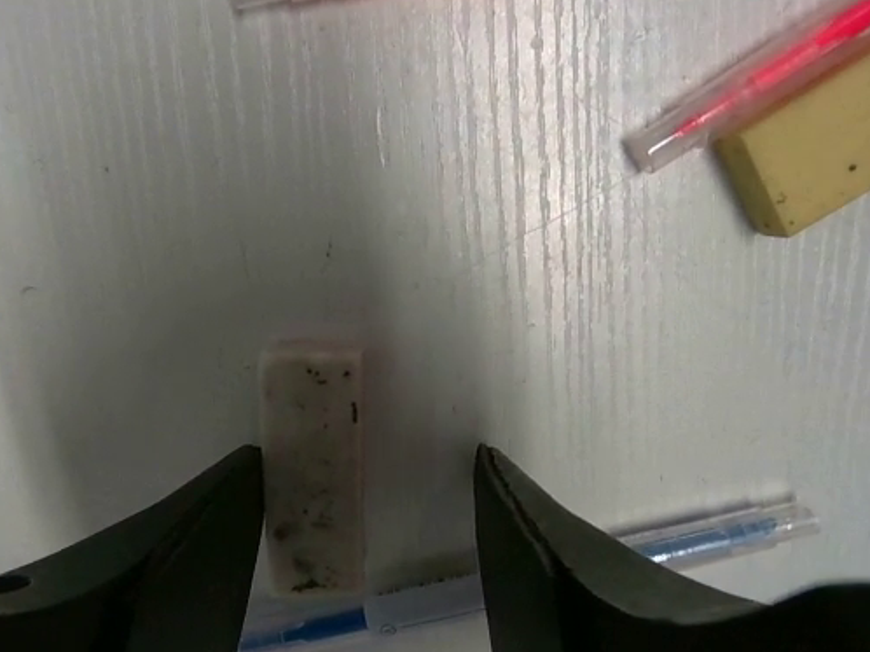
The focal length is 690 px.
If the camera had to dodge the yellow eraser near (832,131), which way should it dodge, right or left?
Left
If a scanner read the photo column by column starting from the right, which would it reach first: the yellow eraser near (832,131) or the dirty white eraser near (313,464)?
The yellow eraser
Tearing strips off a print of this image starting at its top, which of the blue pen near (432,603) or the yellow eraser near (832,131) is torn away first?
The yellow eraser
